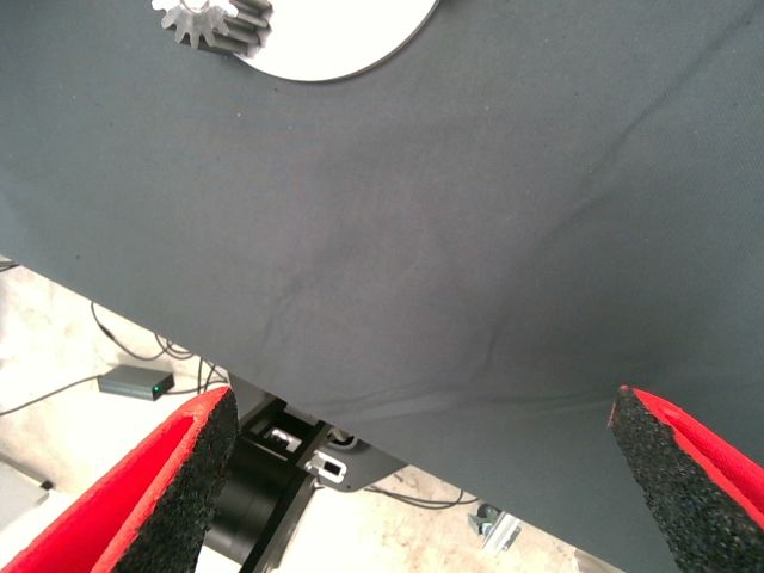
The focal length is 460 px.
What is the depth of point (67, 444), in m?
1.694
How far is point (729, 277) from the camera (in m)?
0.200
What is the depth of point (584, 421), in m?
0.238
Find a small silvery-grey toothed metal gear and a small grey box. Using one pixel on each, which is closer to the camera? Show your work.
Small silvery-grey toothed metal gear: at (210, 24), depth ≈ 18.8 cm
Small grey box: at (125, 381), depth ≈ 141.8 cm
Depths: 18.8 < 141.8
Answer: small silvery-grey toothed metal gear
